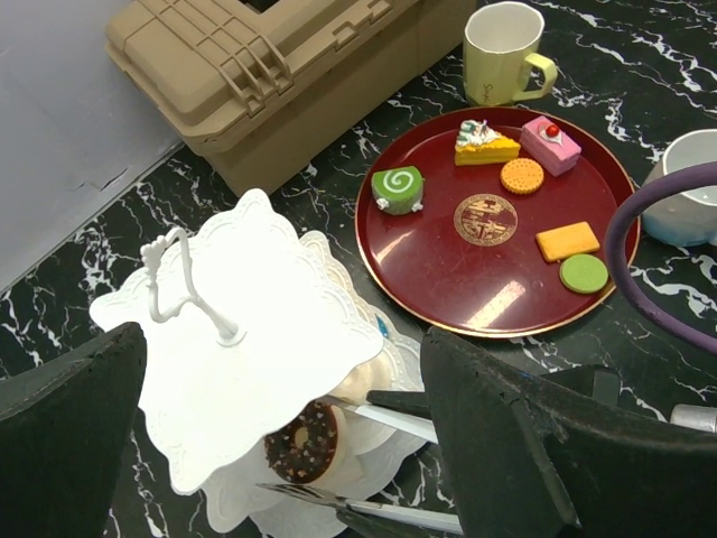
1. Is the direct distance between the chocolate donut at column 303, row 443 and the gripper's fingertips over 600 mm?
Nope
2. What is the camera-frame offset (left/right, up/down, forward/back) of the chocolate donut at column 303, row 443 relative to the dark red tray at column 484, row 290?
Left by 206 mm, down by 110 mm, back by 167 mm
